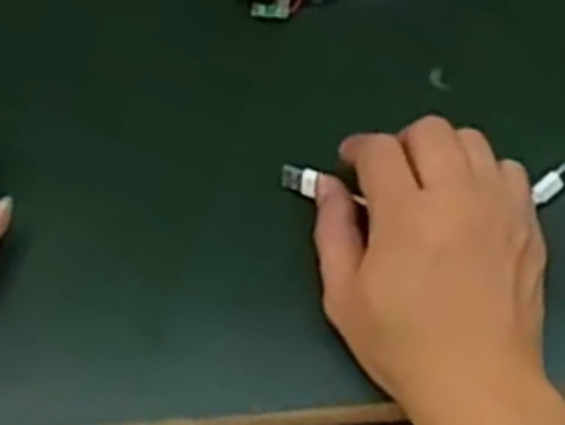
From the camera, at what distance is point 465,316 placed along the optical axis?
451 mm

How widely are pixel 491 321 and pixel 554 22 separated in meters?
0.21

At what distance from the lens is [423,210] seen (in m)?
0.46

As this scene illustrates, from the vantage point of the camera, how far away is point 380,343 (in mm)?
468

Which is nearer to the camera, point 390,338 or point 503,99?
point 390,338

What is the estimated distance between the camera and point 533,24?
22.99 inches

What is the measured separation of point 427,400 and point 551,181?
0.14 metres

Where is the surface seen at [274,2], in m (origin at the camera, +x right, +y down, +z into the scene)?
(-0.005, -0.119, 0.591)

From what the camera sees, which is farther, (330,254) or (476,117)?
(476,117)

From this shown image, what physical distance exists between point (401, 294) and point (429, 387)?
0.04 meters

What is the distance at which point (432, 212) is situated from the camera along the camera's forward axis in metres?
0.46

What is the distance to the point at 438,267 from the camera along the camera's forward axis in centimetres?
45.6

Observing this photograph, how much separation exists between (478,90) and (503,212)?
0.13 m

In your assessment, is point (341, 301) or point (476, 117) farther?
point (476, 117)

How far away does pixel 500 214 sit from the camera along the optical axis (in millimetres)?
465

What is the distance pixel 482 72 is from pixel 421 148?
117 mm

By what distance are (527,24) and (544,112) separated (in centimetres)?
5.1

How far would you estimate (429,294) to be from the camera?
0.46 meters

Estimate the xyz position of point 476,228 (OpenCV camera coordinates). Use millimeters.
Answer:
(83, 7, 457)

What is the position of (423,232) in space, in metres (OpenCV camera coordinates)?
(0.061, 0.009, 0.458)

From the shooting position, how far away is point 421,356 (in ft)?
1.50
